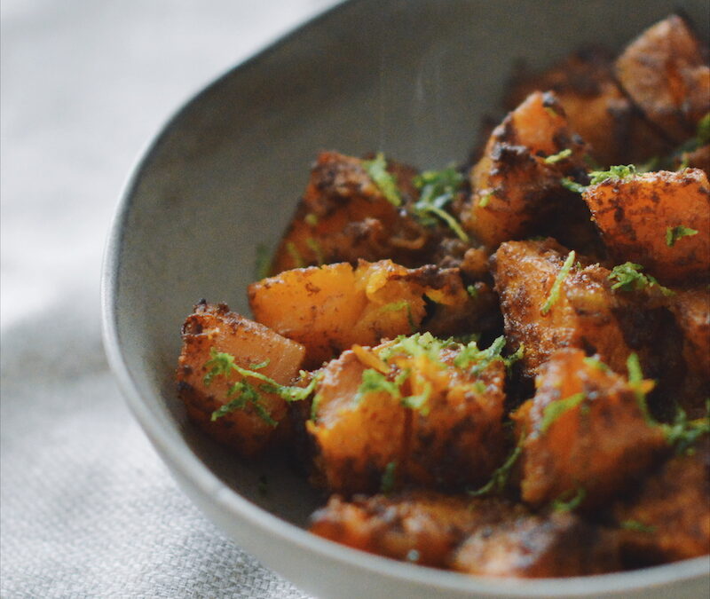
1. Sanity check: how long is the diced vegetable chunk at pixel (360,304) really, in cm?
3.6 centimeters
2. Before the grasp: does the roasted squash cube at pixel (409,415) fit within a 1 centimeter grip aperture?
no
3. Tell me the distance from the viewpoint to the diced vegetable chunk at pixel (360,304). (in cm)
21.5 centimeters
